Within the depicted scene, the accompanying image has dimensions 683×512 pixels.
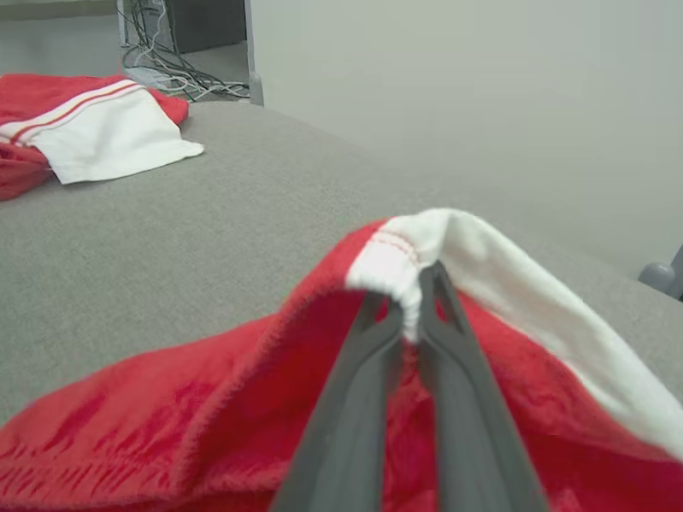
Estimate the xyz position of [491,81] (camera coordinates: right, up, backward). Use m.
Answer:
(0.224, 0.263, -0.592)

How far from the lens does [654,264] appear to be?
1.645ft

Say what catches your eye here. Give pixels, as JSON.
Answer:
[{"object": "garment", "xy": [470, 267]}]

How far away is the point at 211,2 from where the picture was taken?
1.83m

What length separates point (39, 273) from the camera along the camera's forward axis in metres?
0.28

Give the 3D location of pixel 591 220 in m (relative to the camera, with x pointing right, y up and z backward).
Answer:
(0.361, 0.052, -0.552)

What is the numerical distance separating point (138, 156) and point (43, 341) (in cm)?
21.0

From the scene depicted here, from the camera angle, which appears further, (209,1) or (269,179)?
(209,1)

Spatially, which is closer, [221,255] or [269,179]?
[221,255]

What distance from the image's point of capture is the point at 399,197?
1.216 ft

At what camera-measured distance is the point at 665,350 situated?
0.753ft

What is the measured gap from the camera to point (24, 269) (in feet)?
0.92

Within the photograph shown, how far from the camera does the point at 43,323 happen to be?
9.71 inches

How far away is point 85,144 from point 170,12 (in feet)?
5.42

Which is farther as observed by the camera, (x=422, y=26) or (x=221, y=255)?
(x=422, y=26)

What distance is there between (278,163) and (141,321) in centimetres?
21.0

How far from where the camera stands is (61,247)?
11.70 inches

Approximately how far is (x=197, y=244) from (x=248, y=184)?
91 mm
